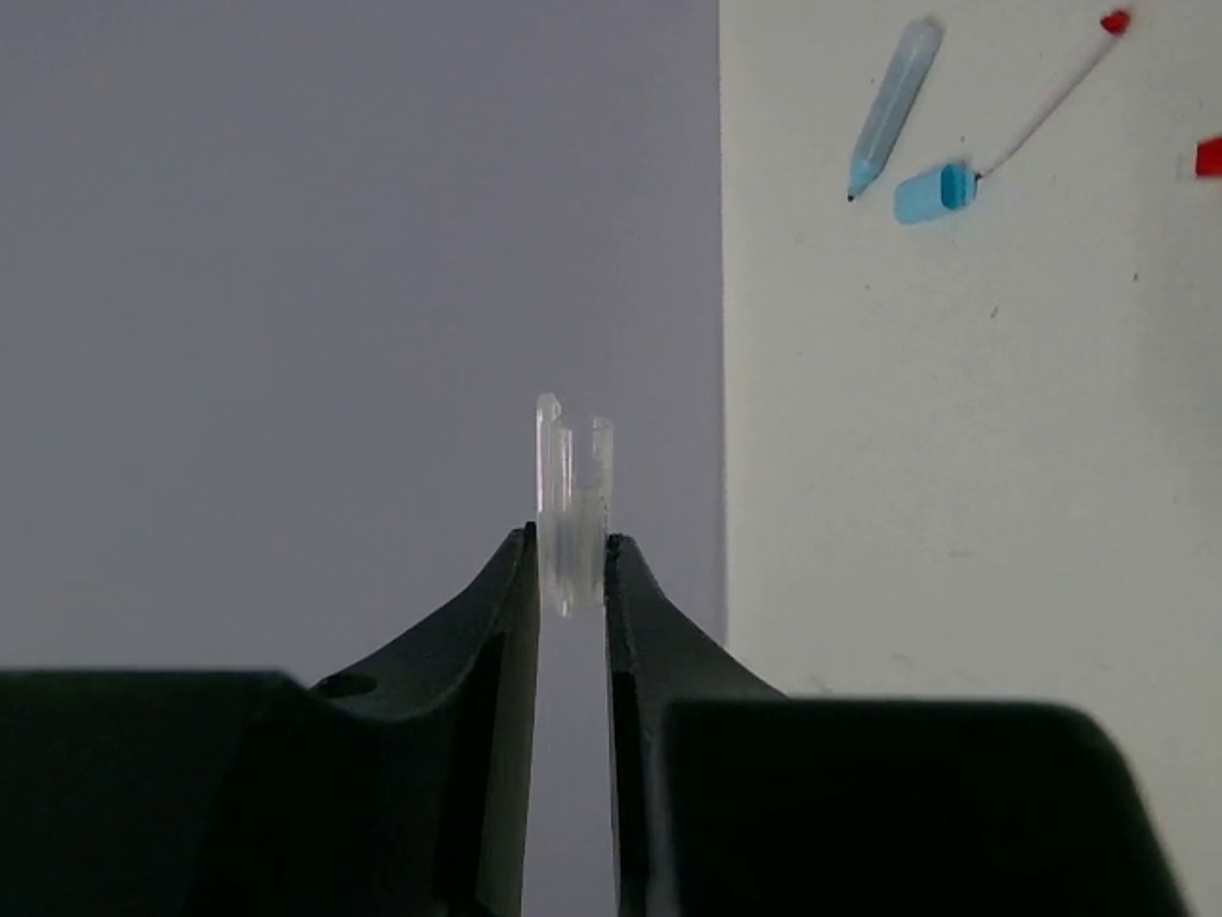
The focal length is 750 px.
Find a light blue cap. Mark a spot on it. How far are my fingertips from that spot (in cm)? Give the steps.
Where the fingertips would meet: at (578, 552), depth ≈ 14.9 cm
Light blue cap: at (944, 190), depth ≈ 37.4 cm
Forward = object depth - fingertip depth = 37.4 - 14.9 = 22.5 cm
Right of the fingertips ≈ 17.5 cm
Down from the fingertips ≈ -15.6 cm
Total distance = sqrt(forward^2 + right^2 + down^2) = sqrt(22.5^2 + 17.5^2 + (-15.6)^2) = 32.5 cm
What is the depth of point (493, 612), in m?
0.10
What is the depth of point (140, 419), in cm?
57.3
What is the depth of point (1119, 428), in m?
0.30
